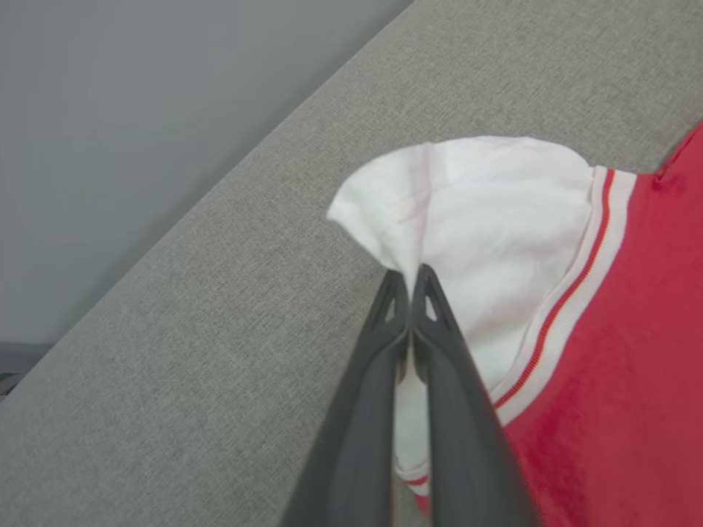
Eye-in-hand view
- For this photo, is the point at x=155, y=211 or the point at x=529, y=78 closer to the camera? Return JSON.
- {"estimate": "point at x=529, y=78"}
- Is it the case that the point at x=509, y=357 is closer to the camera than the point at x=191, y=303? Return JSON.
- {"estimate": true}
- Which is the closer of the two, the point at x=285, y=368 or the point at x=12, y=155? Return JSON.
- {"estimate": "point at x=285, y=368"}
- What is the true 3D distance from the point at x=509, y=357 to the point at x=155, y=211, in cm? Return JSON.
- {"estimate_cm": 46.3}
